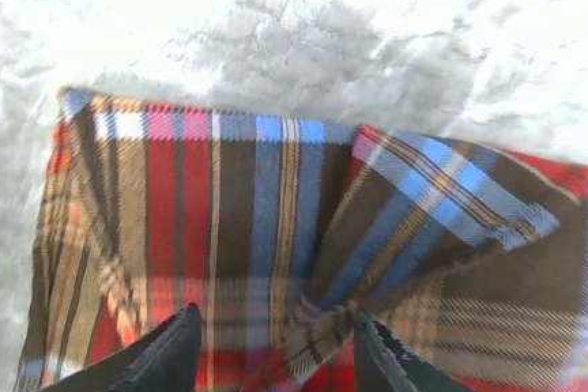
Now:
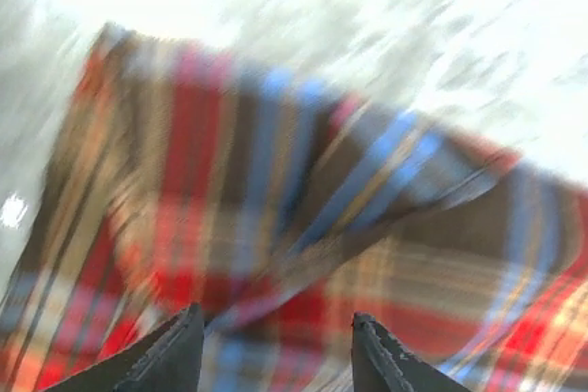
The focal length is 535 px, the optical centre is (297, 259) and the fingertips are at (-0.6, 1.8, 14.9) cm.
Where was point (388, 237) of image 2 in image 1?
[428, 292]
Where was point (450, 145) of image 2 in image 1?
[501, 169]
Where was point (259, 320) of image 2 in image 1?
out of view
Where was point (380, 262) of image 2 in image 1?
[419, 324]
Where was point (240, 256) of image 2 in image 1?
[249, 335]
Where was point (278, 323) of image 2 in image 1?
out of view
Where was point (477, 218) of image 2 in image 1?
[538, 269]
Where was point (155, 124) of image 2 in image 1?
[134, 193]
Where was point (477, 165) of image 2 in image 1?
[537, 193]
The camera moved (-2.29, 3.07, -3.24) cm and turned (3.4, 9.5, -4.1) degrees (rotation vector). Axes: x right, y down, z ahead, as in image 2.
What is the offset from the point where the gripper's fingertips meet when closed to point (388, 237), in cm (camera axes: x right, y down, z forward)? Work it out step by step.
Match in image 1: (428, 292)
Lens distortion: small
Corrected for the turn = (428, 292) rotated by (-3.4, -9.5, 4.1) degrees = (334, 329)
Parallax in y = 329 - 237 = 92 px
Pixels from centre = 329 - 259 = 70 px
Depth = (focal length * move down - pixels from centre * move ahead) / parallax = (535 * 3.07 - 70 * (-3.24)) / 92 = (1642.45 - (-226.8)) / 92 = 1869.25 / 92 = 20.3 cm
Right of the camera = (x - centre x) * depth / focal length = (388 - 297) * 20.3 / 535 = 3.5 cm
Down from the camera = (y - centre y) * depth / focal length = (237 - 259) * 20.3 / 535 = -0.8 cm
From the fingertips = (right, down, depth) - fingertips = (3.5, -0.8, 20.3) - (-0.6, 1.8, 14.9) = (4.1, -2.6, 5.4) cm
Is that point where the fingertips would close? no
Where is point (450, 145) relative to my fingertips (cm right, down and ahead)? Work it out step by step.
Match in image 1: (501, 169)
Lens distortion: small
Corrected for the turn = (501, 169) rotated by (-3.4, -9.5, 4.1) degrees = (408, 216)
Parallax in y = 216 - 145 = 71 px
Pixels from centre = 216 - 259 = -43 px
Depth = (focal length * move down - pixels from centre * move ahead) / parallax = (535 * 3.07 - (-43) * (-3.24)) / 71 = (1642.45 - 139.32) / 71 = 1503.13 / 71 = 21.2 cm
Right of the camera = (x - centre x) * depth / focal length = (450 - 297) * 21.2 / 535 = 6.1 cm
Down from the camera = (y - centre y) * depth / focal length = (145 - 259) * 21.2 / 535 = -4.5 cm
From the fingertips = (right, down, depth) - fingertips = (6.1, -4.5, 21.2) - (-0.6, 1.8, 14.9) = (6.7, -6.3, 6.3) cm
Is that point where the fingertips would close? no
